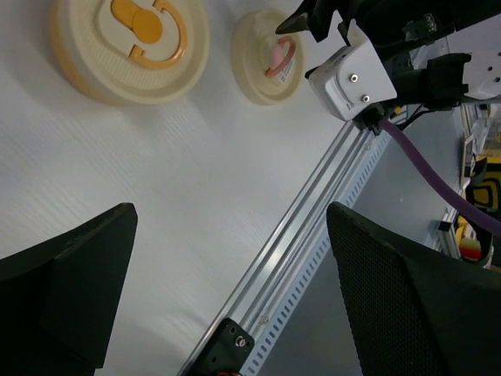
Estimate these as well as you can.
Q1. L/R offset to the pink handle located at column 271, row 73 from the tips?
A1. 50 mm right

